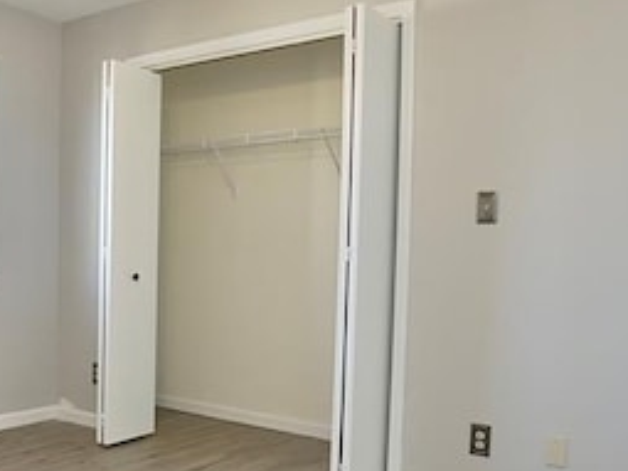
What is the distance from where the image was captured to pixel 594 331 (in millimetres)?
3003

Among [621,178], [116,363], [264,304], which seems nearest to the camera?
[621,178]

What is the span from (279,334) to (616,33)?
2.54m

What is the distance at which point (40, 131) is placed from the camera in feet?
14.6

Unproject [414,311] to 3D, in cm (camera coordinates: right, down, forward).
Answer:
(43, 36, 333)

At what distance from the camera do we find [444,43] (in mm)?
3370

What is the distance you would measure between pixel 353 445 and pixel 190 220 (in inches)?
95.6

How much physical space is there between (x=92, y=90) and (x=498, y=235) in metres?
2.74

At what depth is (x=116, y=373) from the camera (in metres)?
3.90

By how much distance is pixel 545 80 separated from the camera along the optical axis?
3.16 meters

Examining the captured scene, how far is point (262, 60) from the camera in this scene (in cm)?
484

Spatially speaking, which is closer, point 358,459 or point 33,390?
point 358,459

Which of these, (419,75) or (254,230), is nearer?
(419,75)

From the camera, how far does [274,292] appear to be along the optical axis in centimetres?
471

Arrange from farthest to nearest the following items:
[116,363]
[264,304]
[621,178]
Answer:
1. [264,304]
2. [116,363]
3. [621,178]

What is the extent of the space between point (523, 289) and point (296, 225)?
184 cm

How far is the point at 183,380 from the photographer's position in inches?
197

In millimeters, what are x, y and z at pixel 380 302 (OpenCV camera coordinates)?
(279, 316, 3317)

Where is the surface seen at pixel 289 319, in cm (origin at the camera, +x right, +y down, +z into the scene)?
(-19, 56, 464)

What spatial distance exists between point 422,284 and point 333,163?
57.2 inches

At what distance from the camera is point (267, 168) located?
15.7ft

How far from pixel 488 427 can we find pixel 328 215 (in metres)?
1.81

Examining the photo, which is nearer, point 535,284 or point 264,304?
point 535,284
